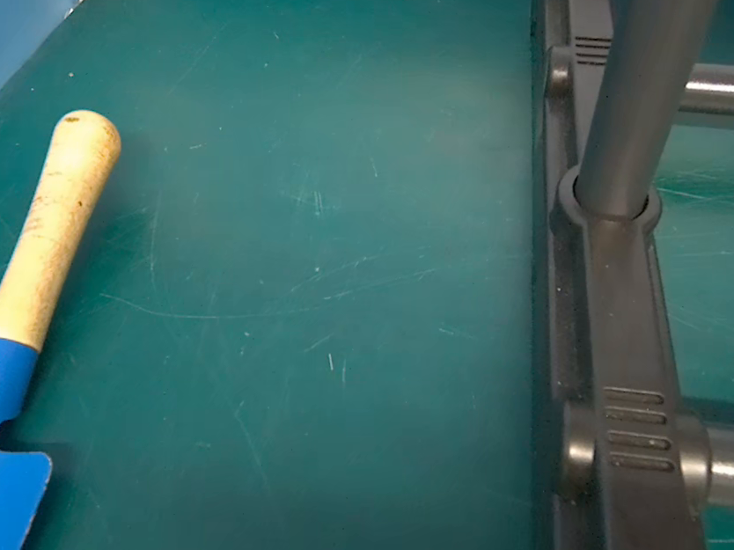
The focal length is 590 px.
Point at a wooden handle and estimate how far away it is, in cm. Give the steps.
Location: (81, 158)
Endpoints: (12, 340), (97, 113)
Apparent size = √((97 − 12)² + (340 − 113)²) = 242 px
Physical size ≈ 7.9 cm
Distance from the camera = focal length × physical size ÷ apparent size = 590 × 7.9 ÷ 242 = 19.3 cm
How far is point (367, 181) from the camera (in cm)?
24.0
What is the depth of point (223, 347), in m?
0.20
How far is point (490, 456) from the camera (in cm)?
17.2
